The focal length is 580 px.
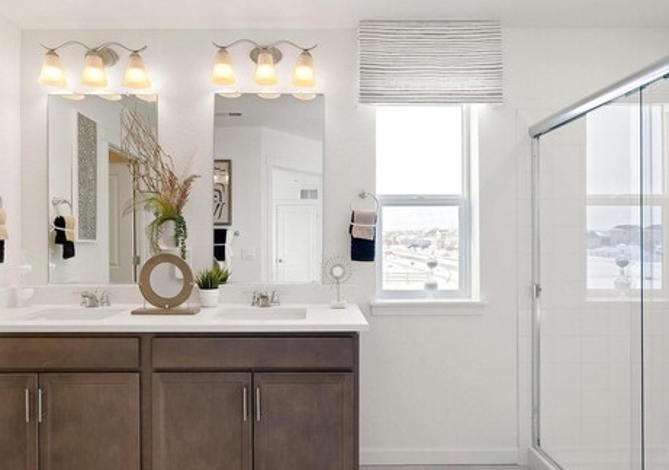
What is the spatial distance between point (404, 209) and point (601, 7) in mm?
1454

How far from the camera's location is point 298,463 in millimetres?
2486

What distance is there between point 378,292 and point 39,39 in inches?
93.3

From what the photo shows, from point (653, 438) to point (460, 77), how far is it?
2.02 m

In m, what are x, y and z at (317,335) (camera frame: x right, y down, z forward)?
(-0.08, 0.44, 2.53)

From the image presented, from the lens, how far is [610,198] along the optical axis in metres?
2.60

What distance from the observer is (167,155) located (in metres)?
3.24

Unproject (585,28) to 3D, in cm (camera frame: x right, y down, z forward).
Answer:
(141, -116, 337)

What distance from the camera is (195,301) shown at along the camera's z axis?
3196mm

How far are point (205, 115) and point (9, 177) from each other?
110 centimetres

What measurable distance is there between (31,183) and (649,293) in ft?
10.2

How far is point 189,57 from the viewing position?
327cm

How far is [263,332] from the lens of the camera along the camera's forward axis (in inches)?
98.9

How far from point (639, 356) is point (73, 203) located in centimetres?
290

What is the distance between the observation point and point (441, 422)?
10.7 feet

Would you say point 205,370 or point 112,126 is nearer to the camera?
point 205,370

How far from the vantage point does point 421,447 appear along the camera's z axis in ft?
10.6

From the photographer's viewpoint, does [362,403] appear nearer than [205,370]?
No

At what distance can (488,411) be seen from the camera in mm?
3265

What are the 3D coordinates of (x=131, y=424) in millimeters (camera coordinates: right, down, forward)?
(-887, 827, 2469)

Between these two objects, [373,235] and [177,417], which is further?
[373,235]
